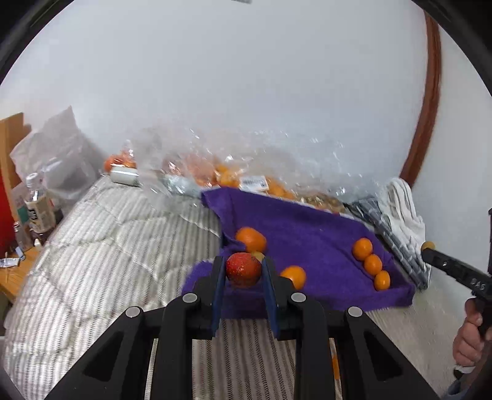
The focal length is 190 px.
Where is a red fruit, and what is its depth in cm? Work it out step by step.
Location: (242, 268)
Endpoints: (243, 252), (243, 287)
Size in the image = 287 - 252 = 35 px
Physical size ≈ 2.2 cm
Depth = focal length · physical size / size in the image = 190 · 2.2 / 35 = 11.9 cm
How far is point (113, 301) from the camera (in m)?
0.137
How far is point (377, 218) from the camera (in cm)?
40.0
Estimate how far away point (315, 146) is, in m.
0.408
